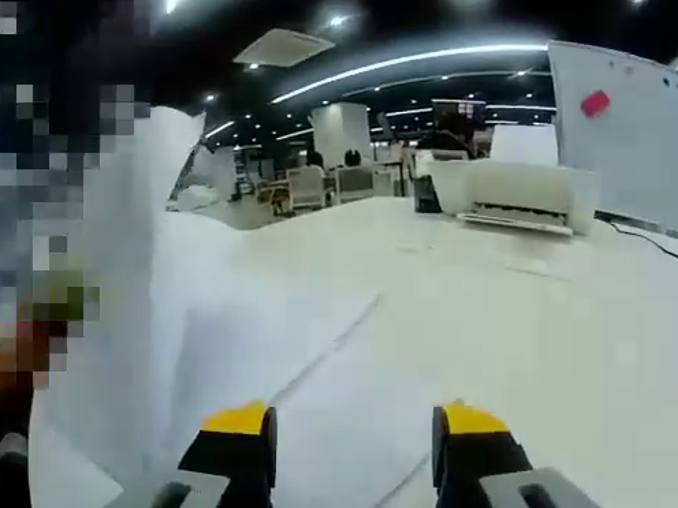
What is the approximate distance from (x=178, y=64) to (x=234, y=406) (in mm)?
4186

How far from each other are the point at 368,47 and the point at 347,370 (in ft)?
13.90

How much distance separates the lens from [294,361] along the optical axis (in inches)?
8.65

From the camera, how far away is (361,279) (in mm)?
366

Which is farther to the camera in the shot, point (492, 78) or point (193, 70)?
point (492, 78)

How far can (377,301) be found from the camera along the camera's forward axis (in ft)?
1.00

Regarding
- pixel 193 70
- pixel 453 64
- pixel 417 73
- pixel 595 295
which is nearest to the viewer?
pixel 595 295

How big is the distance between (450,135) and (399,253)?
1612 millimetres

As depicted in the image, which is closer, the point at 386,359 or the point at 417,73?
the point at 386,359

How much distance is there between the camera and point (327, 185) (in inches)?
142.52

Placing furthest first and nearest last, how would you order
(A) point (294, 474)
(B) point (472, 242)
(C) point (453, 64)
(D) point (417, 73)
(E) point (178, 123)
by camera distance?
(D) point (417, 73) > (C) point (453, 64) > (B) point (472, 242) > (E) point (178, 123) > (A) point (294, 474)

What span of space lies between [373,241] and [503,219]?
28.7 cm

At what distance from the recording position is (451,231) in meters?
0.55

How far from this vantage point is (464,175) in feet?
2.05

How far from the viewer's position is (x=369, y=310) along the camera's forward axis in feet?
0.94

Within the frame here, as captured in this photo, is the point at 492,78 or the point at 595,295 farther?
the point at 492,78

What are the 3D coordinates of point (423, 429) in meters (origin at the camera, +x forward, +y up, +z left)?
(0.139, -0.101, -0.048)

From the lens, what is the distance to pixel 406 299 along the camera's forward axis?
0.981 feet

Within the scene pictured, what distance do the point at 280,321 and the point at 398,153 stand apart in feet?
11.70

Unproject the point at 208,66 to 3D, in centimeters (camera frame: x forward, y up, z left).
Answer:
(300.6, 258.8, 178.3)

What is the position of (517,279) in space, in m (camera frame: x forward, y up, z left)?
(0.314, -0.028, -0.226)

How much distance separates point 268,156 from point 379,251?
16.613 feet

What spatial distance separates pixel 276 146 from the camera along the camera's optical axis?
500.1 cm
